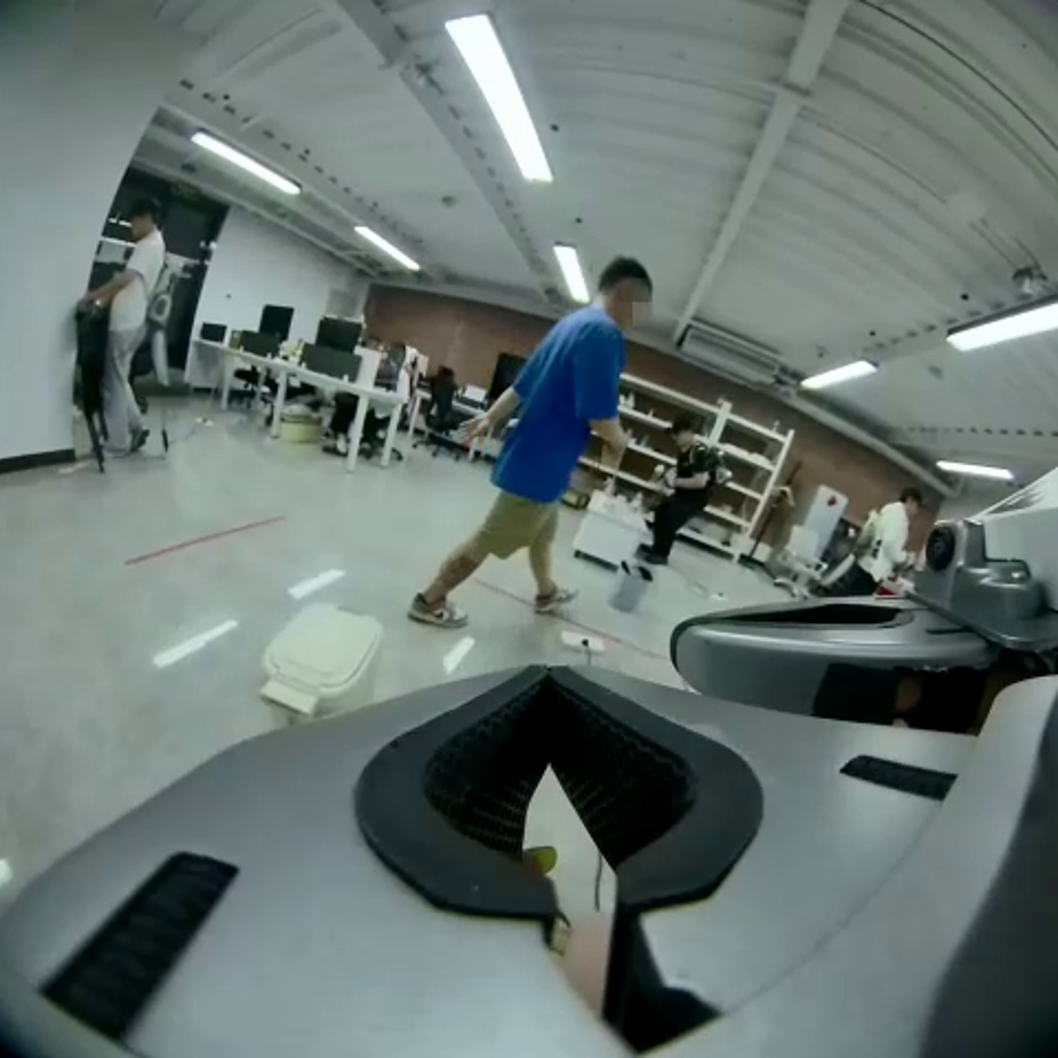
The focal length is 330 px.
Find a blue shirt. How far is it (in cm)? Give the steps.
Position in the image: (567, 384)
Endpoints: (502, 490), (614, 325)
Size in pixels = √((614 − 502)² + (490 − 325)²) = 199 px
Physical size ≈ 67.8 cm
Depth = focal length × physical size / size in pixels = 330 × 67.8 / 199 = 112.4 cm
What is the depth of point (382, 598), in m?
1.38
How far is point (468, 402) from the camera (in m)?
4.81
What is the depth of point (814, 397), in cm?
397.4
